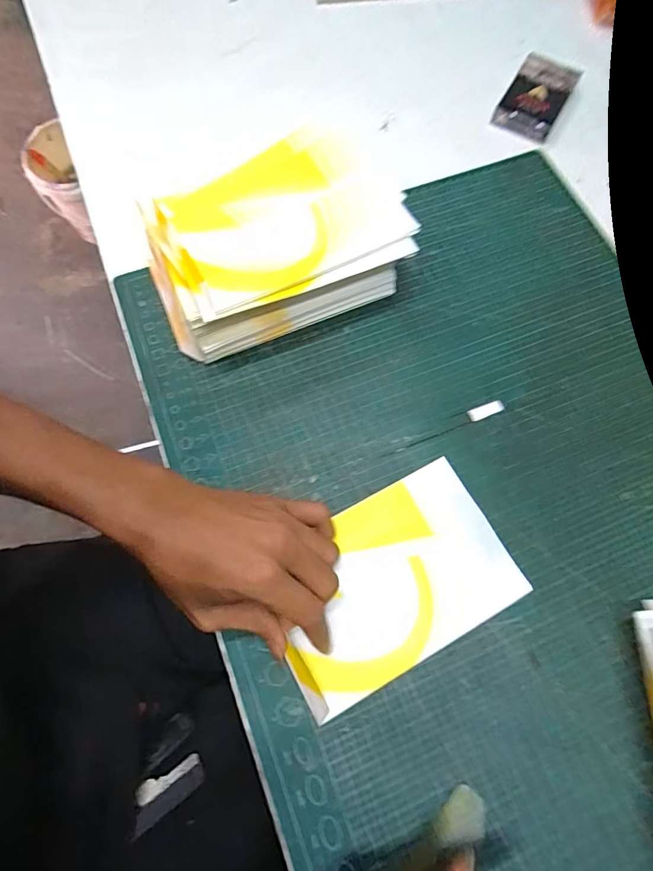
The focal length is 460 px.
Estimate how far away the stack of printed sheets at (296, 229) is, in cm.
38.1
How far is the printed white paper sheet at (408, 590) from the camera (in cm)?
33.9
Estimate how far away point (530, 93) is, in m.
0.473
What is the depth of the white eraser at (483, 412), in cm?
38.4
